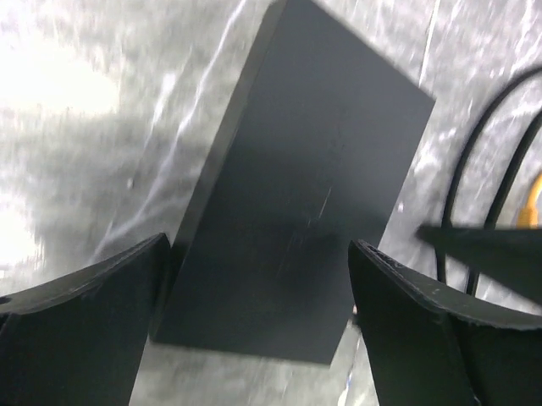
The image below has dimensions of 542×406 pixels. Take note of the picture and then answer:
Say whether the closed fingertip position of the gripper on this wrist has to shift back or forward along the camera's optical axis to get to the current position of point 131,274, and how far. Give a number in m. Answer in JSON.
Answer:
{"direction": "back", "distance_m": 0.037}

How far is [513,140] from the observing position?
259 mm

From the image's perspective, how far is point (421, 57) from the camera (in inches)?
7.97

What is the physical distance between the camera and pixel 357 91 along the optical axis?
15.5 cm

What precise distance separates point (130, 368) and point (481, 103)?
0.267 m

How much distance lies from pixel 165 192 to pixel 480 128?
221 millimetres

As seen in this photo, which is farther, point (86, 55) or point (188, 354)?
point (188, 354)

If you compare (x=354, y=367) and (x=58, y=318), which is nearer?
(x=58, y=318)

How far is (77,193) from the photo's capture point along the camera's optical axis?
135mm

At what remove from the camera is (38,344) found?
6.8 centimetres

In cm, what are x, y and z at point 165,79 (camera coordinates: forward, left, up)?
(14.2, 4.5, 5.4)

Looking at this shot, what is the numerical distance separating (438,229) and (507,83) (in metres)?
0.160

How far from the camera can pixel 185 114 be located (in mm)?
148

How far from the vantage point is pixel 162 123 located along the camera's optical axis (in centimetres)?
14.4

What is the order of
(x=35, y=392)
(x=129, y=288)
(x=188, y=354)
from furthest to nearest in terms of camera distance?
(x=188, y=354) → (x=129, y=288) → (x=35, y=392)

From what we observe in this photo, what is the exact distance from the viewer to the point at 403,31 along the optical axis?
19.3cm

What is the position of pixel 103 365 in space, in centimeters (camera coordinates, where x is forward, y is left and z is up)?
(9.5, 4.8, -4.6)

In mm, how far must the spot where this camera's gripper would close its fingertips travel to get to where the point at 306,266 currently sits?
29

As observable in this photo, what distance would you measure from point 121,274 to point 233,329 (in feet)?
0.207

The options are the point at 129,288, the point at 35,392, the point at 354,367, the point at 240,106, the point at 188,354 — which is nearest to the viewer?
the point at 35,392

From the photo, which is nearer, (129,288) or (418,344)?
(418,344)

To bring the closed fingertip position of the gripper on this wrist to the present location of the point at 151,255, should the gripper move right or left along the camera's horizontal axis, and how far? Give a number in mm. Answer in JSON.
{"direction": "left", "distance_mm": 41}

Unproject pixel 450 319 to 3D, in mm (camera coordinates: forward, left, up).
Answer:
(64, -35, -22)

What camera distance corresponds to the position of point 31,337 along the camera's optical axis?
0.066 meters

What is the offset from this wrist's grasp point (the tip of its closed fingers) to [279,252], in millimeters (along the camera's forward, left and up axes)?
(2, -10, -4)

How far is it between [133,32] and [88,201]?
7.2cm

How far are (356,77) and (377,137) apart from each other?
0.031 meters
